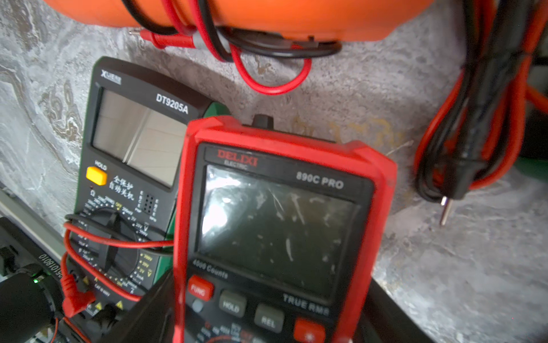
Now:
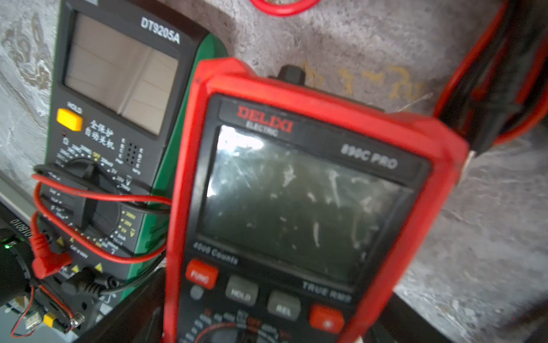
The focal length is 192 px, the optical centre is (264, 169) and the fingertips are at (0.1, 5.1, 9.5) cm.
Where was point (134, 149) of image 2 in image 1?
[151, 200]
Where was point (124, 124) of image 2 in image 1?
[142, 179]
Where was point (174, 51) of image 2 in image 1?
[183, 119]
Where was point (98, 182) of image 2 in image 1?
[119, 229]
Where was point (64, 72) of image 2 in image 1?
[93, 136]
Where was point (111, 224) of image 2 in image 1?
[131, 265]
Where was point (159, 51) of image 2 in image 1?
[171, 118]
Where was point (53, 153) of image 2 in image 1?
[82, 203]
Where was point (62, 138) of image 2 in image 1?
[89, 190]
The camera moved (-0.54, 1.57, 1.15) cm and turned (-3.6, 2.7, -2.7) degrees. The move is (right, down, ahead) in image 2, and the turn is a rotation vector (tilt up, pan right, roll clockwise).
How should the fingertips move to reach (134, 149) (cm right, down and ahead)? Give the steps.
In image 1: (151, 200)
Lens distortion: small, but non-square pixels can throw off triangulation
Estimated depth ~ 9.3 cm
Right of the camera = (x - centre x) * depth / focal length = (134 - 264) * 9.3 / 192 = -6.3 cm
Down from the camera = (y - centre y) * depth / focal length = (149 - 169) * 9.3 / 192 = -1.0 cm
Offset = (right, down, depth) - fingertips = (-6.3, -1.0, 9.3) - (0.1, 5.1, 9.5) = (-6.4, -6.1, -0.2) cm
Would closing now pinch that exact spot? no
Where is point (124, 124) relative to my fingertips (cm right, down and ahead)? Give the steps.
In image 1: (142, 179)
Lens distortion: small, but non-square pixels can throw off triangulation
Estimated depth ~ 9.2 cm
Right of the camera ~ -6.7 cm
Down from the camera ~ -2.0 cm
Offset = (right, down, depth) - fingertips = (-6.7, -2.0, 9.2) - (0.1, 5.1, 9.5) = (-6.8, -7.1, -0.3) cm
Would closing now pinch that exact spot? no
